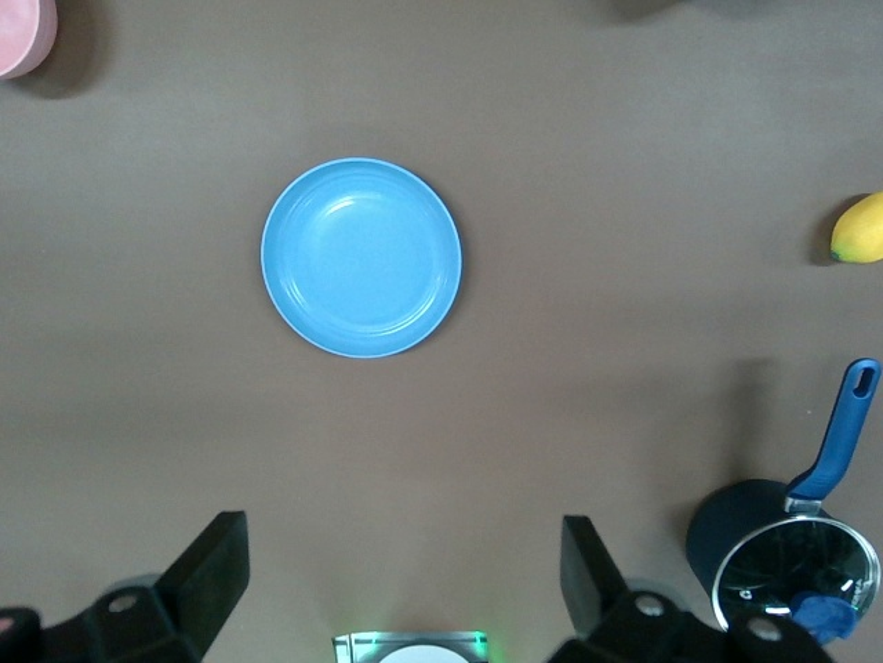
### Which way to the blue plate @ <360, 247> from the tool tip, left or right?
left

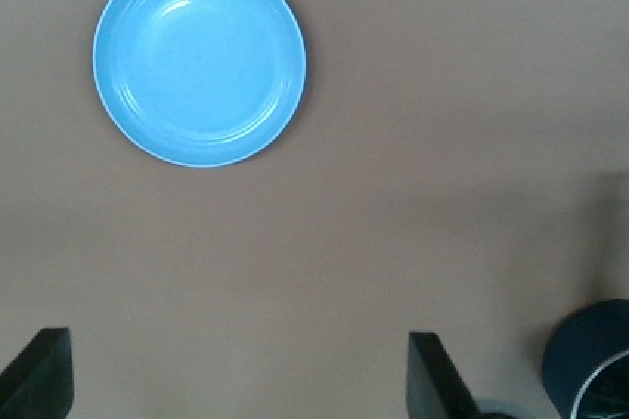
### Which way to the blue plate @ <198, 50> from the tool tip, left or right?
left

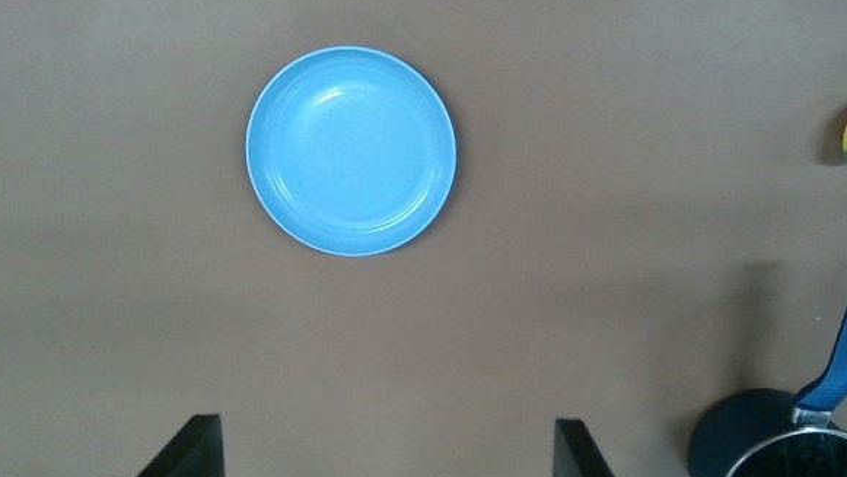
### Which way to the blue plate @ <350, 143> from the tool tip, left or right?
left

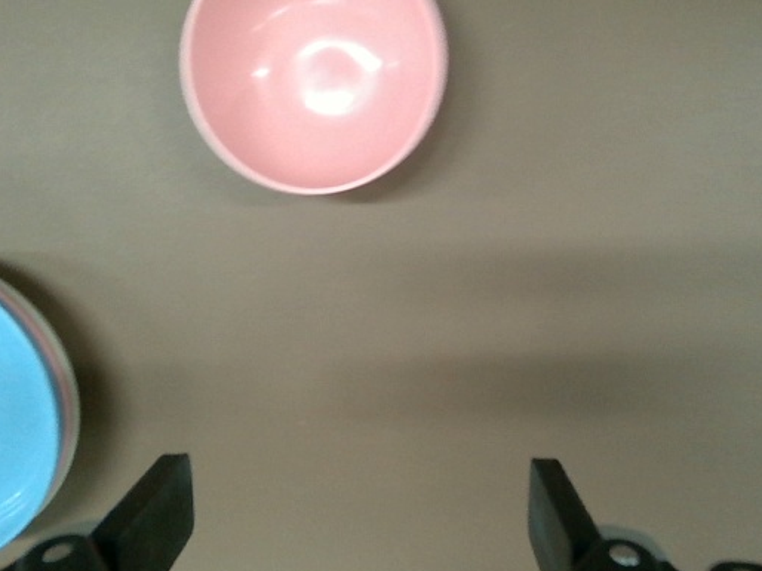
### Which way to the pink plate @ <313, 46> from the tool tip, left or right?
left

